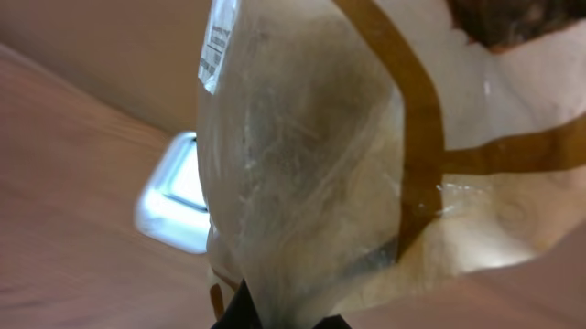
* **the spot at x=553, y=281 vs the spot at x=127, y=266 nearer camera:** The spot at x=127, y=266.
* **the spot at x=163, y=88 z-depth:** 423 mm.
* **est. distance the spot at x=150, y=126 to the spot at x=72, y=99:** 126 mm.
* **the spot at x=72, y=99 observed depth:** 458 mm.
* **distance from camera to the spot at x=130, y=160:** 426 mm.
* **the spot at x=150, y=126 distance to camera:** 467 mm.
